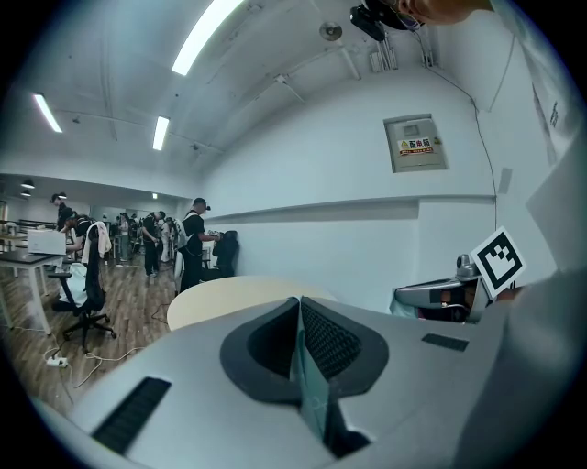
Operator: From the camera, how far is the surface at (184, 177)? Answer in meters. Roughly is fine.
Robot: Approx. 3.3 metres.
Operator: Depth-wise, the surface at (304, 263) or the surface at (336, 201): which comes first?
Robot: The surface at (336, 201).
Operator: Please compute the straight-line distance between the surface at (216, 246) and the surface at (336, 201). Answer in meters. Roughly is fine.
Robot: Approx. 2.2 metres.
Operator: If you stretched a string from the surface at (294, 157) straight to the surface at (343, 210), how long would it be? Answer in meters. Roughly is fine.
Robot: Approx. 0.9 metres.
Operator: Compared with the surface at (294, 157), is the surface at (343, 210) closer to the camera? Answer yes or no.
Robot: Yes.
